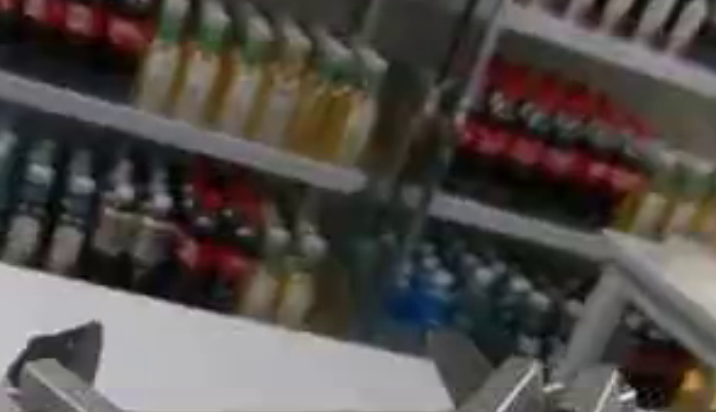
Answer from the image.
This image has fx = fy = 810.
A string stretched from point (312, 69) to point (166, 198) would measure 0.3 meters.
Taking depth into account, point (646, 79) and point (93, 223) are 1.3 meters apart.
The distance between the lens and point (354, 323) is 1.4 meters.
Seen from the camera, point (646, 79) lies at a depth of 1.9 meters.
